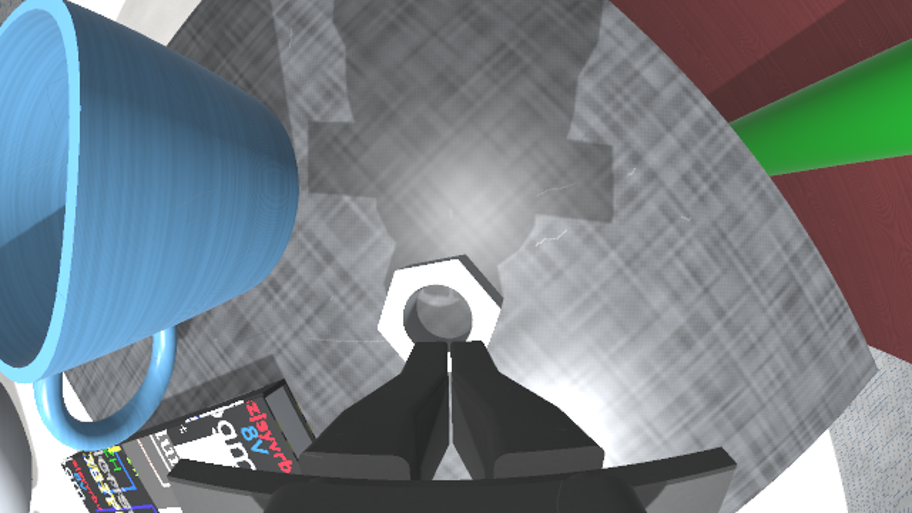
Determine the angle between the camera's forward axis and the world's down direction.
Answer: approx. 10 degrees
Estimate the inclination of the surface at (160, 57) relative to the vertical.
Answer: approx. 4 degrees
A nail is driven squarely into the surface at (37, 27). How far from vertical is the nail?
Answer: approx. 89 degrees
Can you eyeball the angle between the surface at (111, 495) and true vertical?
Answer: approx. 90 degrees
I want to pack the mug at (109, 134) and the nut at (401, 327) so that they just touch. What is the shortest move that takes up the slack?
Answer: approx. 4 cm
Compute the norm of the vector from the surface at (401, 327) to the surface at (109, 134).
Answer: approx. 9 cm
